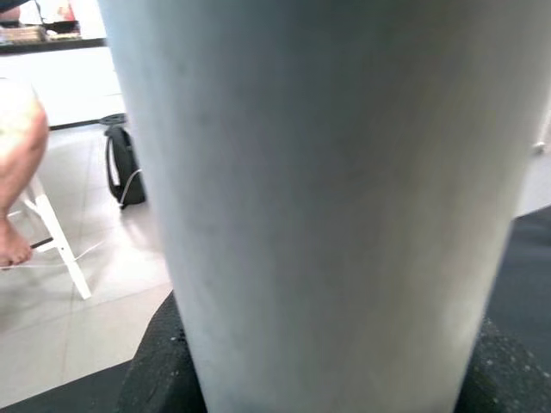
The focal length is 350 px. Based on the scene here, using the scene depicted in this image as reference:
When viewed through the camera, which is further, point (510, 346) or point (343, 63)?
point (510, 346)

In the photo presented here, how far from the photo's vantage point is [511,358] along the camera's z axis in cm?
6.3

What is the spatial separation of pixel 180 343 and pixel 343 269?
0.116 feet

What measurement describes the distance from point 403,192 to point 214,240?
27 millimetres

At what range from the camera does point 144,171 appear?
0.055m

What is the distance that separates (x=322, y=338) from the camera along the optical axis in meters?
0.055

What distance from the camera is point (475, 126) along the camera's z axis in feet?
0.142

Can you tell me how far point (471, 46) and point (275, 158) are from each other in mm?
26

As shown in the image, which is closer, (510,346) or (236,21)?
(236,21)

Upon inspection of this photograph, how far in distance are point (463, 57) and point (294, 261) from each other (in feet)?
0.107

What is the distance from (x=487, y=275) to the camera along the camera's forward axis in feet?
0.188

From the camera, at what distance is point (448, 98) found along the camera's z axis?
4.1 cm

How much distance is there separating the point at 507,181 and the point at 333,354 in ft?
0.121

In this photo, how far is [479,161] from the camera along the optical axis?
1.78 inches

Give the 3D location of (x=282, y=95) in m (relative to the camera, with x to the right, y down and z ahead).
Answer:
(0.000, -0.013, 0.041)

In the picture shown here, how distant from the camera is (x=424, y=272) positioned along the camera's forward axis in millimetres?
51

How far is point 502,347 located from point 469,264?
24mm

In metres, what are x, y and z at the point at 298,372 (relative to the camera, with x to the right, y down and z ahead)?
(0.003, 0.028, 0.059)

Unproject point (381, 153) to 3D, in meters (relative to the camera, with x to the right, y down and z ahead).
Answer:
(0.013, -0.006, 0.043)

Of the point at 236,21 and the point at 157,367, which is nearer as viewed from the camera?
the point at 236,21

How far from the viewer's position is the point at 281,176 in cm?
4.5
